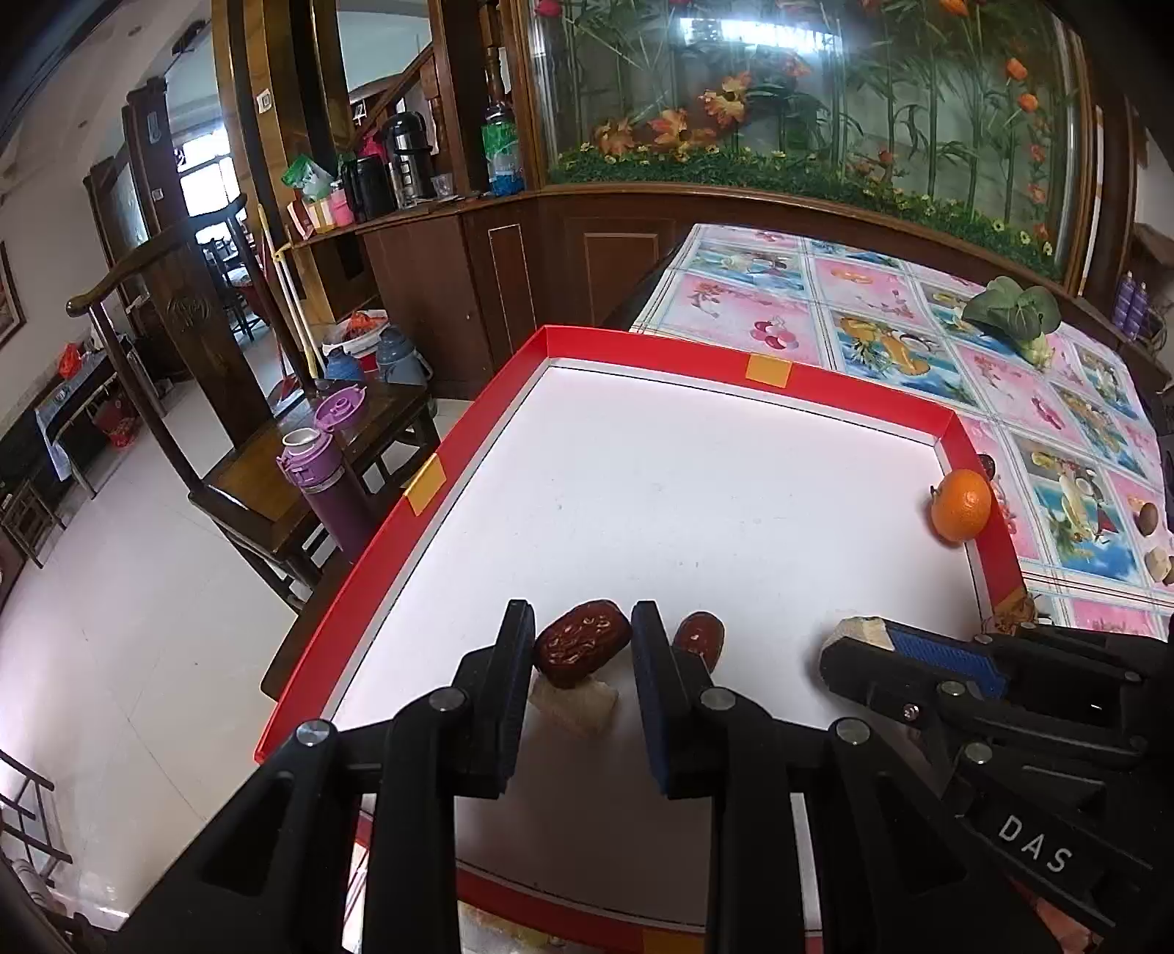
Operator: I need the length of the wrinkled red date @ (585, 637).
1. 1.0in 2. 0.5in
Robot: 1
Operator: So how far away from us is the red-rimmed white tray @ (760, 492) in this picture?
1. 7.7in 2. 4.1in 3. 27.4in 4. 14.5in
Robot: 1
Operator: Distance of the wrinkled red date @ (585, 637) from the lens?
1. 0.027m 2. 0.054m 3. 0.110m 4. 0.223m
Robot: 3
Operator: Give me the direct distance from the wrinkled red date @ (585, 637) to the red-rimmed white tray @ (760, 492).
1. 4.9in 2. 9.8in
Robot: 1
